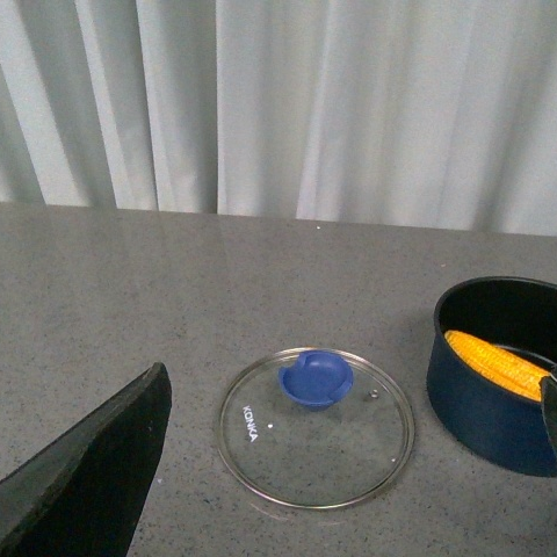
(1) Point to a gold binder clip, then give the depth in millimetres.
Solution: I'd need a view that shows the gold binder clip, and this one doesn't.
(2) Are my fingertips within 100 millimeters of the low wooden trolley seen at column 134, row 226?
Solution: The camera can't see the low wooden trolley from here.
(3) Per the end effector's camera, does it need to go up or down to point at the lid seen at column 316, row 431?
Solution: Shift down.
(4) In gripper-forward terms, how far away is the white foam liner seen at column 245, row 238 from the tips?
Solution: This photo doesn't show any white foam liner.
